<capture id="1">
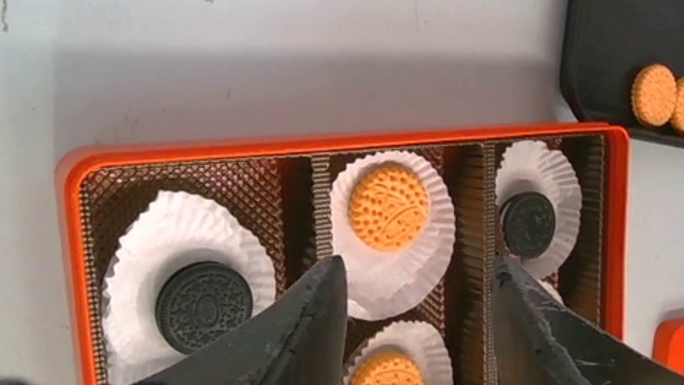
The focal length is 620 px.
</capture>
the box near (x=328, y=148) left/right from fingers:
4.2 centimetres left
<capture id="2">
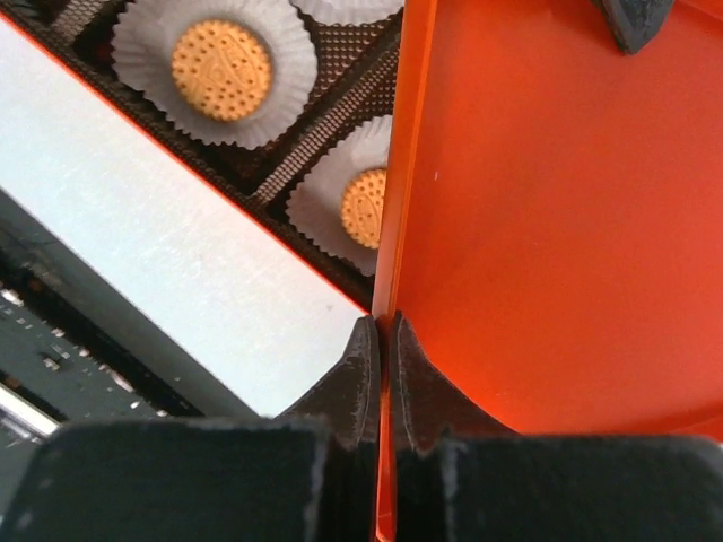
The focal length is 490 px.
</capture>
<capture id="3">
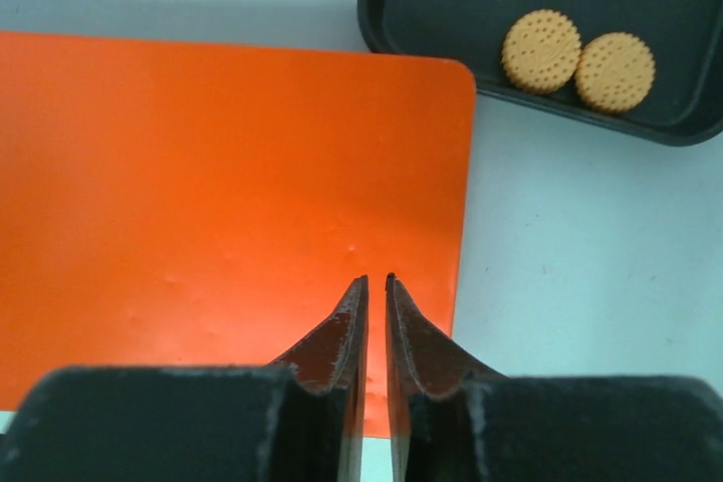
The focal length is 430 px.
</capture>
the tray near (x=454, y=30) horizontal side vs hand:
Right
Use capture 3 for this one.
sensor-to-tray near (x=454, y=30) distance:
27.5 centimetres
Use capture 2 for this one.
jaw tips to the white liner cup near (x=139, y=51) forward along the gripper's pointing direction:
14.5 centimetres
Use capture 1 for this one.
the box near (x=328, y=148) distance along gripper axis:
11.8 centimetres
